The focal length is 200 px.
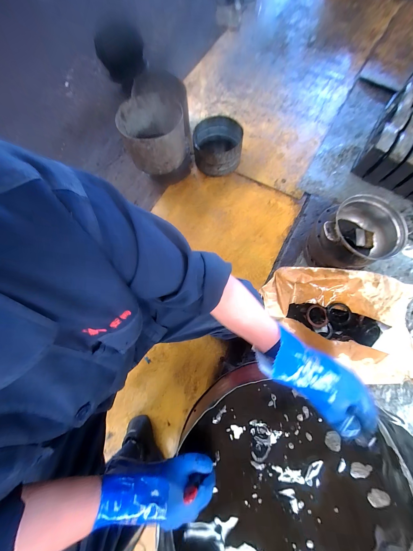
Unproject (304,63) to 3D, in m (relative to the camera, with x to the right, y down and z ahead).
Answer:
(0.604, -1.303, 1.237)

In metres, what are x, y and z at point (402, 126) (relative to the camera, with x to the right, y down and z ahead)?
(0.864, -0.655, 0.887)

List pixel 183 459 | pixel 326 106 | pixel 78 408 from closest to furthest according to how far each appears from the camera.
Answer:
pixel 78 408 → pixel 183 459 → pixel 326 106

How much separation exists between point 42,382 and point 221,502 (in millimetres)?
509

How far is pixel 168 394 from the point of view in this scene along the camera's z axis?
0.79m

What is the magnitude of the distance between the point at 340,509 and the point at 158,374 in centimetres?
62.9

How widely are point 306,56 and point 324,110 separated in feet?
1.51

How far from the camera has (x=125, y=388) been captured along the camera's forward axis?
0.80 metres

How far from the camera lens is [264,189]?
104.1cm

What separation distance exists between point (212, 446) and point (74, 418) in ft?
1.22

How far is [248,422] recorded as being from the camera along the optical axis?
0.50 metres

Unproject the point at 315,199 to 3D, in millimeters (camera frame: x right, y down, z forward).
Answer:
(526, -365, 972)

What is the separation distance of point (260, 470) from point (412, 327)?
0.84 metres

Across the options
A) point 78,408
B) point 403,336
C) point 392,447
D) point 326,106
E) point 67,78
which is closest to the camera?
point 78,408

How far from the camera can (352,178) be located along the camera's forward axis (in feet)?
3.33

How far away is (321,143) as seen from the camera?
1.07 m

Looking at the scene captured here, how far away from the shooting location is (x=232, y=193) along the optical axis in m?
1.03

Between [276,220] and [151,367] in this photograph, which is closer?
[151,367]

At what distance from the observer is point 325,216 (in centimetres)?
79.0

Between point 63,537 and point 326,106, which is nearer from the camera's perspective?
point 63,537

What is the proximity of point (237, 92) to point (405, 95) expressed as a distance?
836mm

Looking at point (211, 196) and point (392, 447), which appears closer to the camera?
point (392, 447)

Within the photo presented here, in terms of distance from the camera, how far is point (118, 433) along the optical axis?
2.546 ft
